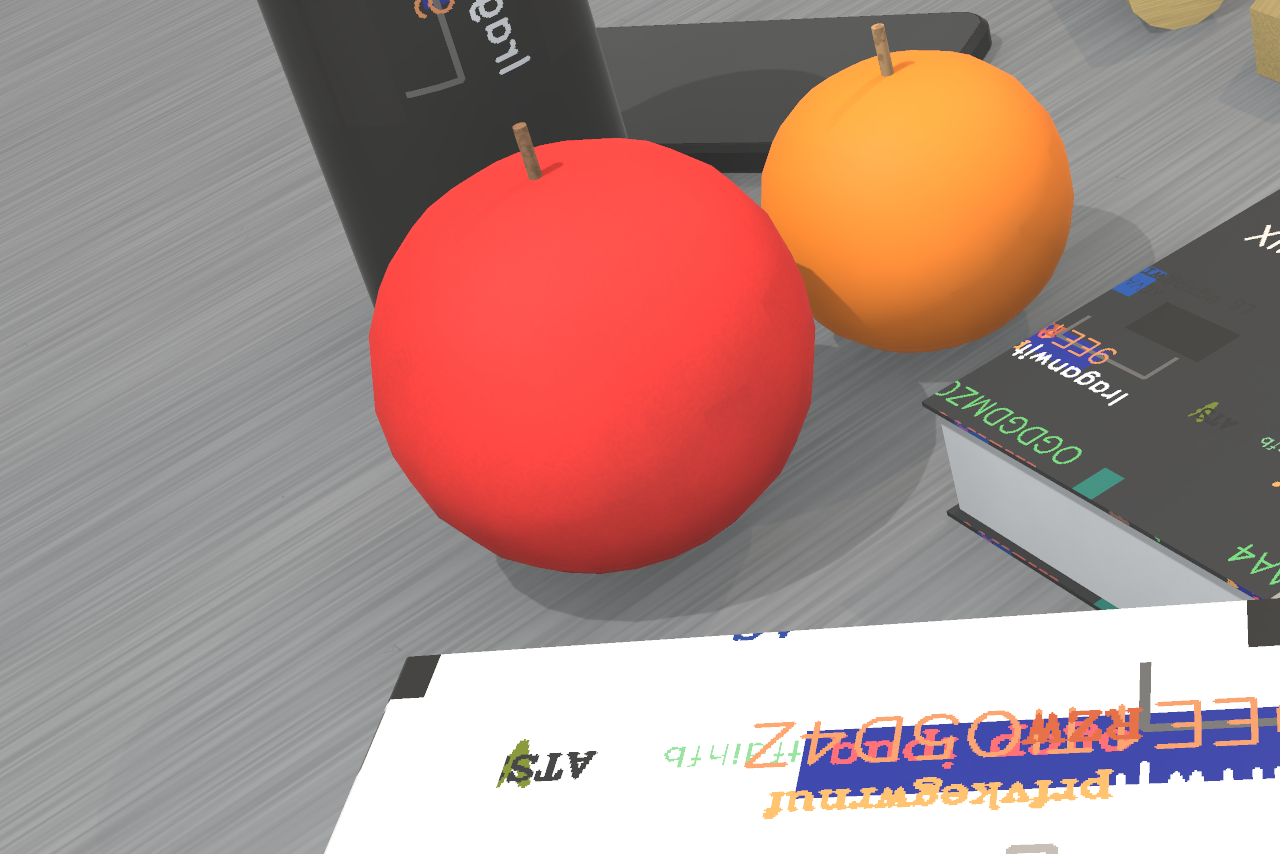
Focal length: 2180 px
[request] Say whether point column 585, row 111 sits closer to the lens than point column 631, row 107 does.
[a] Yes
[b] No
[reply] a
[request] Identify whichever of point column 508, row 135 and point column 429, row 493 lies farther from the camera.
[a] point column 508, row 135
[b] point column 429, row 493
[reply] a
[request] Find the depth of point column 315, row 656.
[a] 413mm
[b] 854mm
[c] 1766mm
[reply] a
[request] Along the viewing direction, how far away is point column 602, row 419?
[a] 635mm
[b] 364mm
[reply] b
